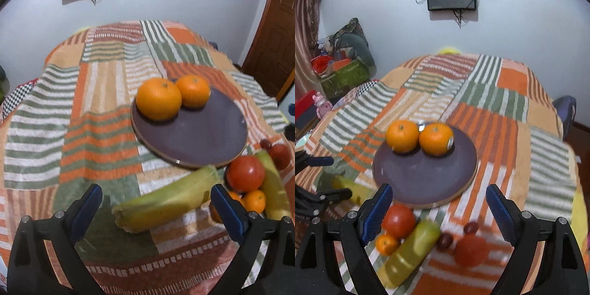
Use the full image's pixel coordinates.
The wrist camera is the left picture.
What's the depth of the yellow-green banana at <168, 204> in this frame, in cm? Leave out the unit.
11.6

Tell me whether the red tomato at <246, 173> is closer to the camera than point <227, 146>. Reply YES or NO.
YES

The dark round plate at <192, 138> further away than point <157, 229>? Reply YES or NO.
YES

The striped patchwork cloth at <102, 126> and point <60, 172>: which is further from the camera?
striped patchwork cloth at <102, 126>

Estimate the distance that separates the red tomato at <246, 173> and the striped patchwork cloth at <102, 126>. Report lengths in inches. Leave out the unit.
8.1

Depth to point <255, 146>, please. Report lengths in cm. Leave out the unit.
18.4

